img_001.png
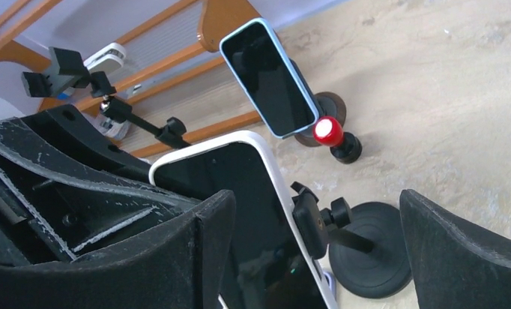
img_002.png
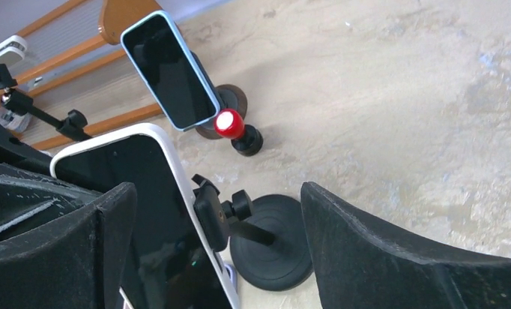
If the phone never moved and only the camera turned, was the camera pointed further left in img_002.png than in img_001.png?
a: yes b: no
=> b
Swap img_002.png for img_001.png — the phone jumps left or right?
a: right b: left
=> a
